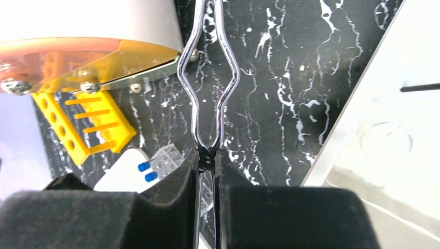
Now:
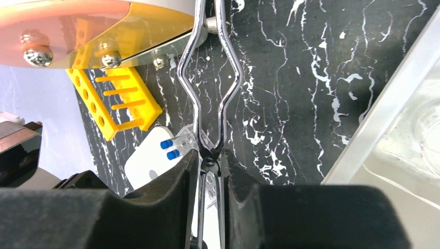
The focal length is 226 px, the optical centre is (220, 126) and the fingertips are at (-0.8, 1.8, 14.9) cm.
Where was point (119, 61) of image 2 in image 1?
[99, 87]
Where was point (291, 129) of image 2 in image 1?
[262, 148]
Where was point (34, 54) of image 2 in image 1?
[14, 82]
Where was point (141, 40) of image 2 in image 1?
[115, 67]
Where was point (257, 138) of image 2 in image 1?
[231, 157]
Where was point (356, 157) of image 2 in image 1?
[322, 170]
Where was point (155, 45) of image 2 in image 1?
[134, 73]
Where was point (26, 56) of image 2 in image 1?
[5, 84]
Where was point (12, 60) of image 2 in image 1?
out of view
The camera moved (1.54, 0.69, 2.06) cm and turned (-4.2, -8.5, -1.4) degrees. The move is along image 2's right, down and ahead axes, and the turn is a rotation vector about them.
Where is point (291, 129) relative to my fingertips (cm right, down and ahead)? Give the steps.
In image 1: (262, 148)
Lens distortion: small
Corrected for the turn = (262, 148) rotated by (4.2, 8.5, 1.4) degrees = (297, 133)
Disparity in x = 297 − 291 = 6 px, too small to triangulate
Depth by eye ≈ 30.5 cm
Right of the camera = (x − centre x) × depth ÷ focal length = (291 − 220) × 30.5 ÷ 226 = 9.6 cm
Down from the camera = (y − centre y) × depth ÷ focal length = (129 − 126) × 30.5 ÷ 226 = 0.4 cm
From the fingertips = (right, down, depth) − fingertips = (9.6, 0.4, 30.5) − (-0.8, 1.8, 14.9) = (10.4, -1.4, 15.6) cm
Between the fingers? no
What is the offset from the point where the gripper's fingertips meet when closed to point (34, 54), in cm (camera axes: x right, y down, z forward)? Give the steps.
In image 1: (14, 82)
Lens distortion: small
Corrected for the turn = (14, 82) rotated by (4.2, 8.5, 1.4) degrees = (67, 66)
Disparity in x = 67 − 34 = 33 px
Pixels from centre = 67 − 220 = -153 px
Depth = (focal length × move right − pixels from centre × move ahead) ÷ disparity = (226 × 1.54 − (-153) × 2.06) ÷ 33 = (348.04 − (-315.18)) ÷ 33 = 663.22 ÷ 33 = 20.1 cm
Right of the camera ≈ -16.8 cm
Down from the camera ≈ -6.6 cm
From the fingertips = (right, down, depth) − fingertips = (-16.8, -6.6, 20.1) − (-0.8, 1.8, 14.9) = (-16.0, -8.4, 5.2) cm
Between the fingers? no
